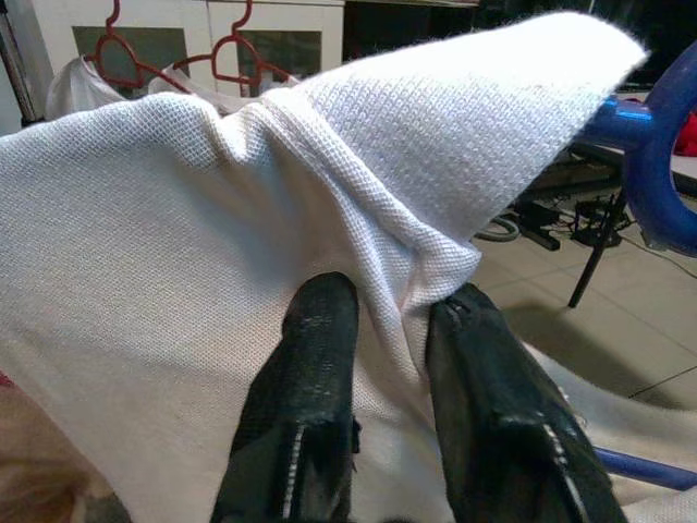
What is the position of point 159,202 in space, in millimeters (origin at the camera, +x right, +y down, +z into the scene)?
(-40, -13, 91)

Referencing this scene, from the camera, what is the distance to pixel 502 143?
0.070 m

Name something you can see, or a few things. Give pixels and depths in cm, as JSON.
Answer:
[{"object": "white shirt", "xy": [218, 218], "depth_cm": 9.4}]

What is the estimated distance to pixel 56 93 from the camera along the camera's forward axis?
23.49 inches

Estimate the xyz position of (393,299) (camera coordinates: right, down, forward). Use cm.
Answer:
(0.8, 0.7, 8.8)

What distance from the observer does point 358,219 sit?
0.078 metres

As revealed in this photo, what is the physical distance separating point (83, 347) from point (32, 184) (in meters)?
0.045

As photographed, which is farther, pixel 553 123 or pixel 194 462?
pixel 194 462

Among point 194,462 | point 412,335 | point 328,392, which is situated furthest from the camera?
point 194,462

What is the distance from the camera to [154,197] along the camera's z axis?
0.090 metres

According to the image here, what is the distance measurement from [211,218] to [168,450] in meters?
0.087

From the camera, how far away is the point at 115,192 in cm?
9.0

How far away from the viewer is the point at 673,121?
0.071 m

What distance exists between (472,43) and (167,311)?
8.8cm

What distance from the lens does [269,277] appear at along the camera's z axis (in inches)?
4.11

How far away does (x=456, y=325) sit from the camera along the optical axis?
77 millimetres

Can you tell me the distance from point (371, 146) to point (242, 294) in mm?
53

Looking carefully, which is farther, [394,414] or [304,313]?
[394,414]
